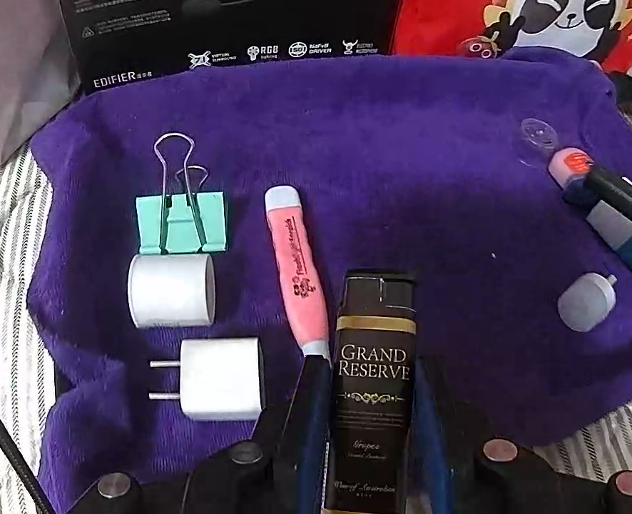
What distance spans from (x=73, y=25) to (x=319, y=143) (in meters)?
0.17

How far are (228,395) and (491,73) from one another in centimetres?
23.6

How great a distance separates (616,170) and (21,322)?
362mm

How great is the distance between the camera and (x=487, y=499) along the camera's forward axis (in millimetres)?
66

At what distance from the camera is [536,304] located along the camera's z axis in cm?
19.2

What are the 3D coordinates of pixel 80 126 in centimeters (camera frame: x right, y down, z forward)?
(-12.1, -6.5, 19.2)

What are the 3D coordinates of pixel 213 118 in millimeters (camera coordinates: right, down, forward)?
(-56, -73, 222)

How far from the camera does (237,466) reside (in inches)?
2.91

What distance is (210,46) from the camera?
243 millimetres

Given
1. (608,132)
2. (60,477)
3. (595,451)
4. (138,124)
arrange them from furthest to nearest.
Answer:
(608,132), (138,124), (595,451), (60,477)

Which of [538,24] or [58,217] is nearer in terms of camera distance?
[58,217]

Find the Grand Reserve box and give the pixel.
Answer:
(374, 390)

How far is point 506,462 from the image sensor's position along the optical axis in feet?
0.23

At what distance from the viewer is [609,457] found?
155mm

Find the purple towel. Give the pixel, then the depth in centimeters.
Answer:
(378,132), 24.2 centimeters

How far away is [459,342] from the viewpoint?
18.1 centimetres

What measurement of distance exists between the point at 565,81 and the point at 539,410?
8.63 inches

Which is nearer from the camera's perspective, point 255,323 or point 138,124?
point 255,323

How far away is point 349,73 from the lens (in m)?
0.23
